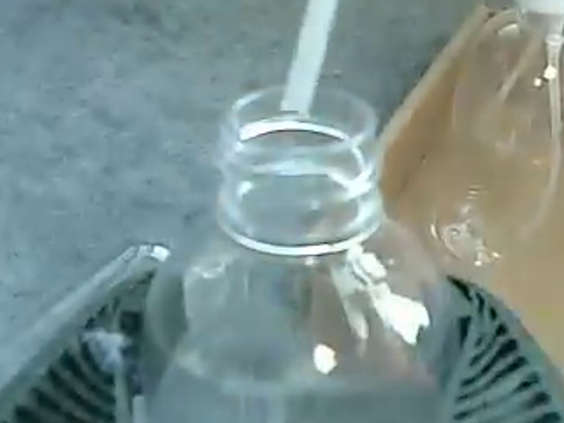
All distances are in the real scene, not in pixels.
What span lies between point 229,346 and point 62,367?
0.019m

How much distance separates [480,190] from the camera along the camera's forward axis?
304mm

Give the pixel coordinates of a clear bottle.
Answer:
(292, 385)

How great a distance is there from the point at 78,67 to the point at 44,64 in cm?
1.5

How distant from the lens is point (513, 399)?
0.299ft

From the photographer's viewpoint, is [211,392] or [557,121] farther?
[557,121]

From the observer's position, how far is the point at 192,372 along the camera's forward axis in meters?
0.100

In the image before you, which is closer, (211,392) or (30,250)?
(211,392)

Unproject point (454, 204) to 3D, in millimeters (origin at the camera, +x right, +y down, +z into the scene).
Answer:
(66, -3, 300)

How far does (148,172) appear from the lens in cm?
30.9

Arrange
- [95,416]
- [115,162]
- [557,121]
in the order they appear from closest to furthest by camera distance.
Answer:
1. [95,416]
2. [557,121]
3. [115,162]

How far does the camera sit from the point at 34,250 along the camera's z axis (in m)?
0.285

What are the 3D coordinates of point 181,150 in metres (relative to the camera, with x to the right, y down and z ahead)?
(-0.040, -0.025, 0.317)

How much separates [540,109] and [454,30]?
15.2 centimetres

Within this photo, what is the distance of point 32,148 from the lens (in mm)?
316

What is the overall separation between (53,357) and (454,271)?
0.672ft

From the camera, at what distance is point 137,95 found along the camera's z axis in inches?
13.27

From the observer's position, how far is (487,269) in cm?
28.2
